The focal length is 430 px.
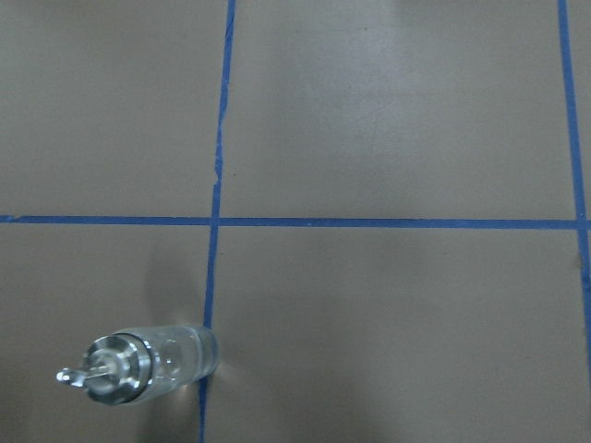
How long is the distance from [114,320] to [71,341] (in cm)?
5.7

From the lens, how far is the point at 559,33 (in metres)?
0.493

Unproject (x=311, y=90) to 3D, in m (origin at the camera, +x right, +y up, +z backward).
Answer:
(0.018, 0.158, -0.521)

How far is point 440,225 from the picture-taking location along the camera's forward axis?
1.546 feet

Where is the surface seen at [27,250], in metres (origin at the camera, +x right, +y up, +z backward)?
(-0.336, -0.038, -0.532)

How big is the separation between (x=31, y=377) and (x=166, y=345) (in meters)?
0.247

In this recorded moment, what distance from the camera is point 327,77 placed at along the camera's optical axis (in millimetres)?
522

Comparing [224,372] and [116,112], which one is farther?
[116,112]

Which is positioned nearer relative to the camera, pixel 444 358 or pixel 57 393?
pixel 444 358

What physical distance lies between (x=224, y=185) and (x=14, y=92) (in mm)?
332

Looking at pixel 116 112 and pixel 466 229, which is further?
pixel 116 112

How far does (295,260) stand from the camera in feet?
1.593

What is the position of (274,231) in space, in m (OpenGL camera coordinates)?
(-0.025, -0.013, -0.495)

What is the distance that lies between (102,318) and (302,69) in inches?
15.15

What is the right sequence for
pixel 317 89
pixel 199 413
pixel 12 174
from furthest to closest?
pixel 12 174 > pixel 317 89 > pixel 199 413

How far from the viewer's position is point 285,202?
1.639 feet

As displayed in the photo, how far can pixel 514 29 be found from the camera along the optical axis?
1.643 feet

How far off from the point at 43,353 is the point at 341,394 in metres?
0.352

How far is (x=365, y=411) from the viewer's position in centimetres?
44.6

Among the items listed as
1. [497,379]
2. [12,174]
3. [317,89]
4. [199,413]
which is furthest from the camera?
[12,174]

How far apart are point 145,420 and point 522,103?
0.553 meters

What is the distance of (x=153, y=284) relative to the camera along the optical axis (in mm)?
502

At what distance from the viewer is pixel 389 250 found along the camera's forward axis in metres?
0.474
